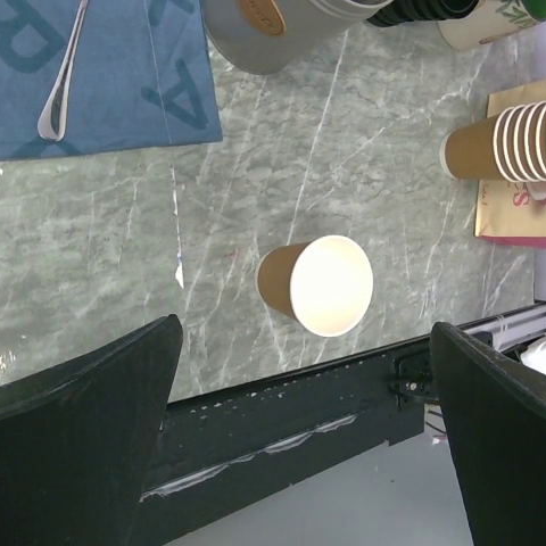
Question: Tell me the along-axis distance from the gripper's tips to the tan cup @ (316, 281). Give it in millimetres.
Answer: about 156 mm

